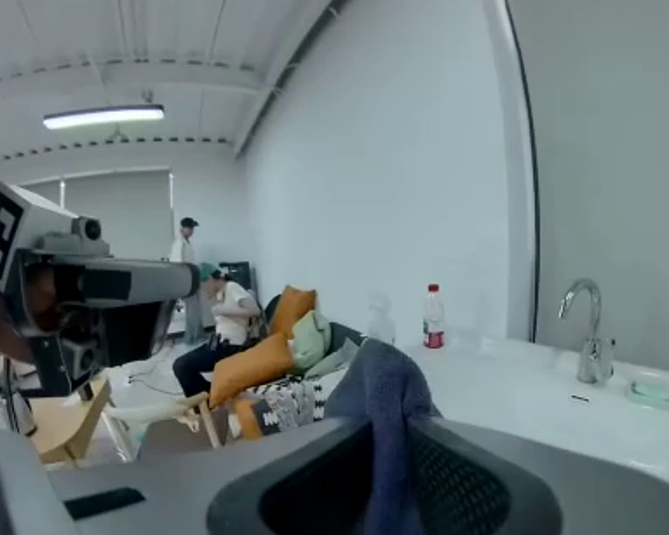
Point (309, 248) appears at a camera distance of 1.93 m.
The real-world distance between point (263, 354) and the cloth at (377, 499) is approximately 1.52 m.
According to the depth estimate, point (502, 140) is 0.64 m from the camera.
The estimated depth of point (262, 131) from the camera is 2.93 m.
